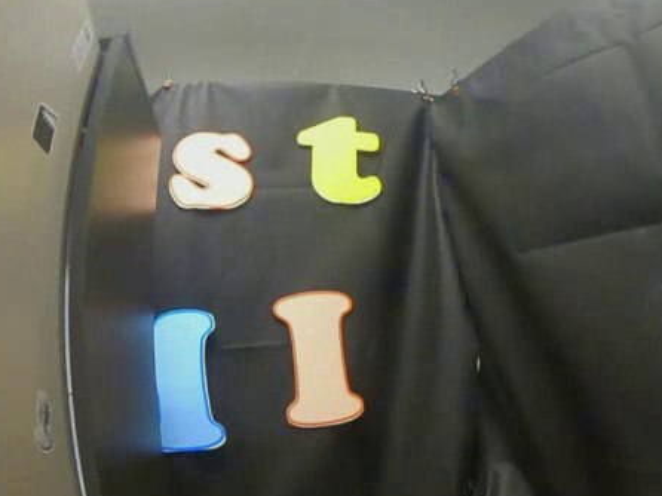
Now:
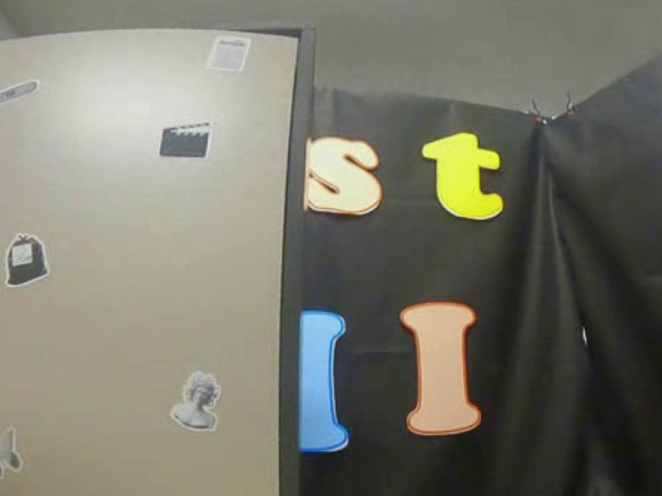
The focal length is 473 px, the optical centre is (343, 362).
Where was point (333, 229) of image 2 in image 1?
[201, 225]
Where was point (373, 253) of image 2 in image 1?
[243, 246]
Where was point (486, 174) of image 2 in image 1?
[364, 157]
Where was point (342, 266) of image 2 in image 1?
[211, 262]
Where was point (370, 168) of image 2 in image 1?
[241, 160]
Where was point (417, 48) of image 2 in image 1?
[301, 37]
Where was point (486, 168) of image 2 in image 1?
[364, 151]
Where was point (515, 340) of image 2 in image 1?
[400, 327]
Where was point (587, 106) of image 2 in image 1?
[470, 79]
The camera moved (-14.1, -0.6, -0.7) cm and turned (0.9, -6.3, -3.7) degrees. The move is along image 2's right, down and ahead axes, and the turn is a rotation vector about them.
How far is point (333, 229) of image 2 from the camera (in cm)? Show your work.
Same point in image 1: (201, 225)
Lens distortion: too large to triangulate
Estimated depth: about 91.7 cm
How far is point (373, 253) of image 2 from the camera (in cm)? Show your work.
Same point in image 1: (243, 246)
Lens distortion: too large to triangulate
Estimated depth: about 92.3 cm
